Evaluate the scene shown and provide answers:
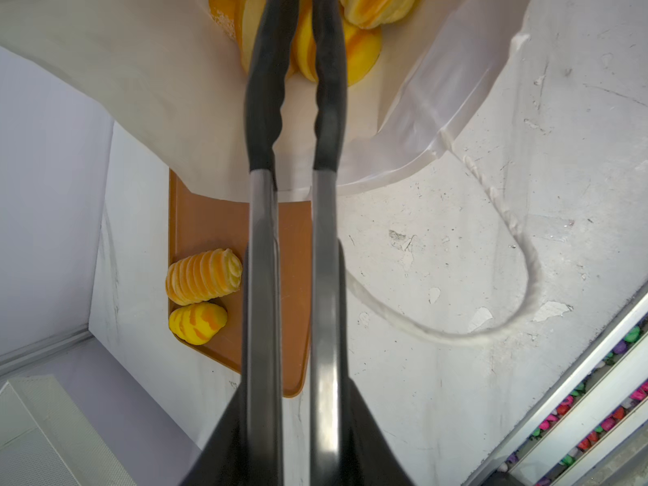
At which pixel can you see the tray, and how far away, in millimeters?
(202, 219), 410 millimeters

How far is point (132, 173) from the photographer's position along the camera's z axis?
460 mm

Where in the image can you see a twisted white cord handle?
(535,276)

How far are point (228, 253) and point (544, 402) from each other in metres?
0.38

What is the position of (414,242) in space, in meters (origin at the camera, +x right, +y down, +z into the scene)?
(0.097, -0.001, 0.308)

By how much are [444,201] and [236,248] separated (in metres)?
0.28

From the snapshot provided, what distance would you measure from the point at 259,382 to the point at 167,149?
0.13m

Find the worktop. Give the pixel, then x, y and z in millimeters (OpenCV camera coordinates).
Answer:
(463, 379), at (149, 137, 312)

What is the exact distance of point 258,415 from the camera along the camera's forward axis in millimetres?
67

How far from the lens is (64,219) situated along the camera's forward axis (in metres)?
0.48

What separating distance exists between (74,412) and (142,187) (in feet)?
1.15

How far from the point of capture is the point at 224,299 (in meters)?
0.42

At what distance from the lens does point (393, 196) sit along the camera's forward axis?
0.31 metres

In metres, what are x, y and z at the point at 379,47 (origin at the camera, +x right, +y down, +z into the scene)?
(0.042, -0.141, 0.214)

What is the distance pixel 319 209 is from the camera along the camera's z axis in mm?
84

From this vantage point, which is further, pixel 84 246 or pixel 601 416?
pixel 84 246

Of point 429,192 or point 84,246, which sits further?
point 84,246

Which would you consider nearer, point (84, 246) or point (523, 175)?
point (523, 175)

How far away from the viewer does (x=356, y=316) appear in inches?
13.62

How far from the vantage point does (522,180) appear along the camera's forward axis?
0.27m
